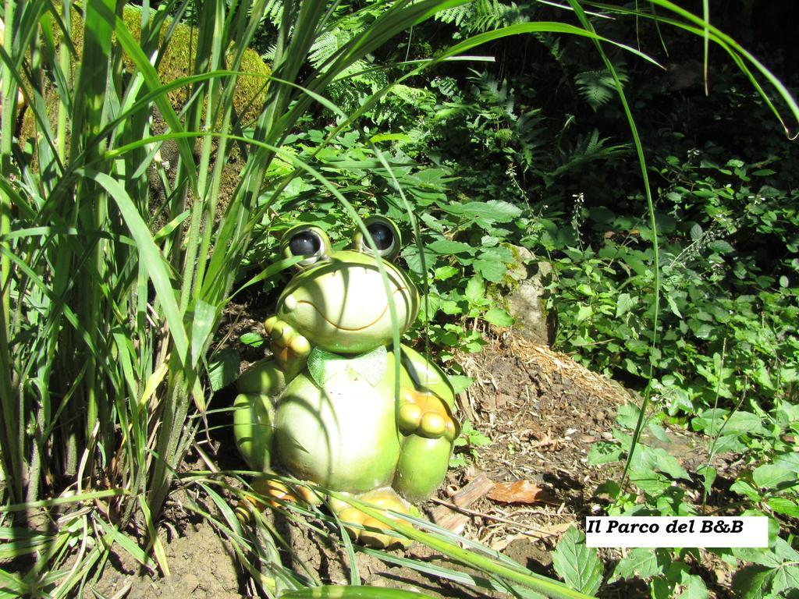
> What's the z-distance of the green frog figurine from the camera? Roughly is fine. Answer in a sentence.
It's 94 cm away.
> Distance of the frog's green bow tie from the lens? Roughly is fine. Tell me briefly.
Somewhere near 94 cm.
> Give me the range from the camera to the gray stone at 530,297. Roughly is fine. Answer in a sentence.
The gray stone at 530,297 sits about 140 cm away.
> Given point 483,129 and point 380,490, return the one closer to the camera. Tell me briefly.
Point 380,490, by the look of it.
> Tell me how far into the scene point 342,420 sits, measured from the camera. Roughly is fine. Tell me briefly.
Roughly 92 cm.
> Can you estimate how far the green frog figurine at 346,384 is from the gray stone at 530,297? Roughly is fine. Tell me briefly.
Straight line: 53 cm.
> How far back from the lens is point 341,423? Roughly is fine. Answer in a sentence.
Its depth is about 92 cm.
